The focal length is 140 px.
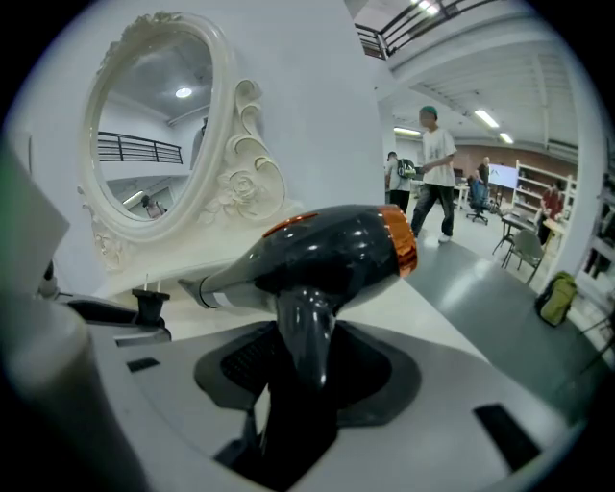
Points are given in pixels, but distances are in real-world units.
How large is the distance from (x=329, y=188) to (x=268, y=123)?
214 millimetres

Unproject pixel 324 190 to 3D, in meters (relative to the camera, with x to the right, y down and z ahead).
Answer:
(0.040, -0.144, 0.360)

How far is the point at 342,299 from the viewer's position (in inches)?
3.38

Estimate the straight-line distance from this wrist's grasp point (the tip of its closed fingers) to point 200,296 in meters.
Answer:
0.12

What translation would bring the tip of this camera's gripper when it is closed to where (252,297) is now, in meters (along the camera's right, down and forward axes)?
(-0.038, -0.013, 0.001)

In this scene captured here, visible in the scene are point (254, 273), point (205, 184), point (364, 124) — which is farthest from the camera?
point (364, 124)

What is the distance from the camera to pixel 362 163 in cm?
36.2

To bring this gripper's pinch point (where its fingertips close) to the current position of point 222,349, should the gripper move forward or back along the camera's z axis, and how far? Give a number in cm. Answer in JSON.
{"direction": "back", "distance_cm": 5.6}

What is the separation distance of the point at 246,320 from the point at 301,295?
0.19 meters

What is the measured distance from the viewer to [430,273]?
1427 mm

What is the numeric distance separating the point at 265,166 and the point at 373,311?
0.33 meters

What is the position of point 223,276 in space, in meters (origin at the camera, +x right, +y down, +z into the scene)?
(-0.077, 0.027, 0.120)

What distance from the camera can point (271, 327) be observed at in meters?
0.08

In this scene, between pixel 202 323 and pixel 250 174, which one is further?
pixel 250 174

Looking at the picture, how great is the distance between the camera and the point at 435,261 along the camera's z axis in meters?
1.56

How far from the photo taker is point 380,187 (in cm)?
40.4

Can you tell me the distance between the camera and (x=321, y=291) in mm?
85

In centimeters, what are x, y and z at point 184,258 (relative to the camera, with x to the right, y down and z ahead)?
(-25.8, 2.5, 24.9)

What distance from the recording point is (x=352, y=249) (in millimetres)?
79

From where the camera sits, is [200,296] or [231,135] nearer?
[200,296]

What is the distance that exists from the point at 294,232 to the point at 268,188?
9.42 inches

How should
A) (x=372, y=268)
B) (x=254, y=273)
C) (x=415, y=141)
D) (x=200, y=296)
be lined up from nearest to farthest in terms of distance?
(x=372, y=268) < (x=254, y=273) < (x=200, y=296) < (x=415, y=141)

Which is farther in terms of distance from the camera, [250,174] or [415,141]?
[415,141]

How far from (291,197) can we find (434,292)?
171.7 cm

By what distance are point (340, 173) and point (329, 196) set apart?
0.229 ft

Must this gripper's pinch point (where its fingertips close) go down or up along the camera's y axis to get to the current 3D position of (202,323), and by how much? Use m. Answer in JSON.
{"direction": "down", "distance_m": 0.089}

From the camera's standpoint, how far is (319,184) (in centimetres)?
35.0
